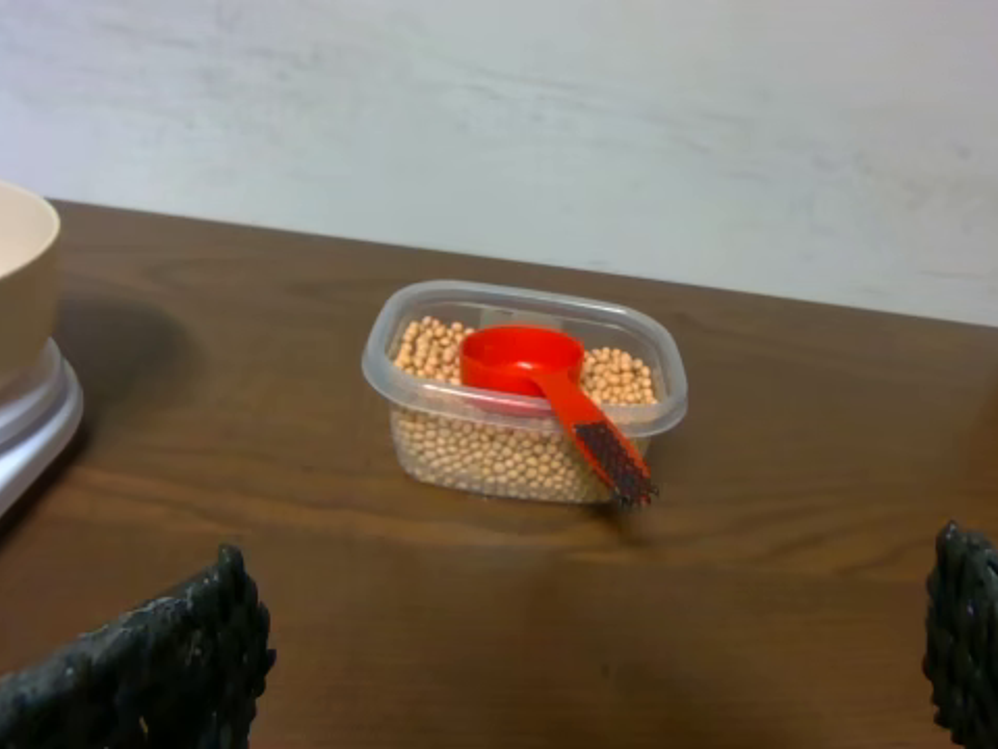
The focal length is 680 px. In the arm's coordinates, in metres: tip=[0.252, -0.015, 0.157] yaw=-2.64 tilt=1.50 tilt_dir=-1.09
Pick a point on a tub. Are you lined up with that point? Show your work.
Tub: at (522, 406)
Where the gripper would land, going straight down: below the image
Offset right in the image ≈ -0.011 m
Offset up in the image ≈ 0.191 m
Image right, in the arm's axes = (cos(yaw), sin(yaw)) = (cos(-2.64), sin(-2.64)) = (-0.877, -0.481)
Image up, in the arm's axes = (-sin(yaw), cos(yaw)) = (0.481, -0.877)
Move = offset right · image right + offset up · image up = -0.011 · (-0.877, -0.481) + 0.191 · (0.481, -0.877) = (0.102, -0.162) m
Target = tip + move = (0.252, -0.015) + (0.102, -0.162) = (0.354, -0.177) m
Length of the move = √(0.102² + (-0.162)²) = 0.191 m
Lined up (within 0.02 m)? 0.191 ≥ 0.02, so no
